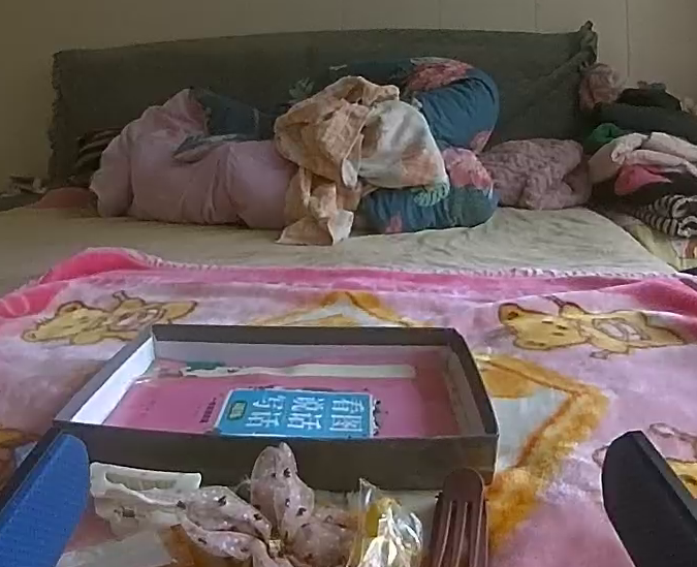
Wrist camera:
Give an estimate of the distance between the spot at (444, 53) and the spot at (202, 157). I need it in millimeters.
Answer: Approximately 1096 millimeters.
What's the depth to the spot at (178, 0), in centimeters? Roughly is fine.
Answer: Approximately 242 centimeters.
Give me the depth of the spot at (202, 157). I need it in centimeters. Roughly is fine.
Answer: Approximately 161 centimeters.
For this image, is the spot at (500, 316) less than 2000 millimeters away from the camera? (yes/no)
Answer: Yes.
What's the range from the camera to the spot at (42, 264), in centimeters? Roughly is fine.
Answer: Approximately 116 centimeters.
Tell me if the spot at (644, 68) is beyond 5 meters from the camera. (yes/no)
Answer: No.
